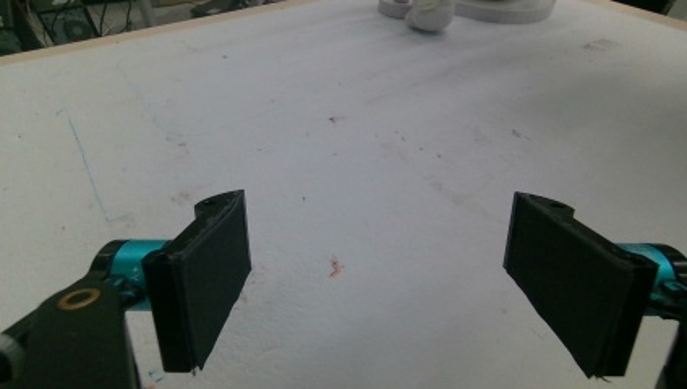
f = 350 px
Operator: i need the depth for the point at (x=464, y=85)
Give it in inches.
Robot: 13.8 in.
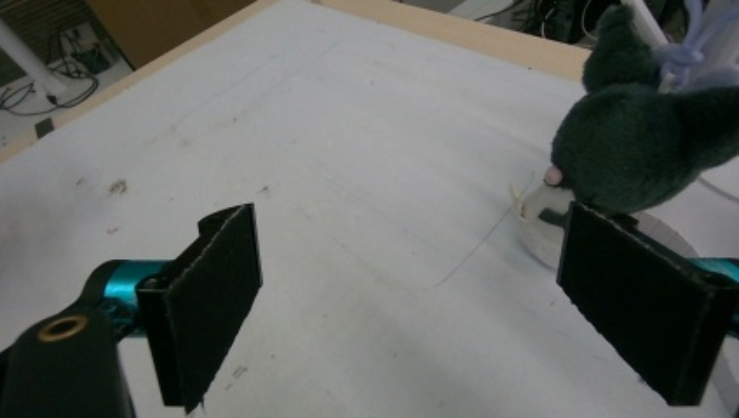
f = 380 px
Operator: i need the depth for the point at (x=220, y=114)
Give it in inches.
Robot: 15.6 in.
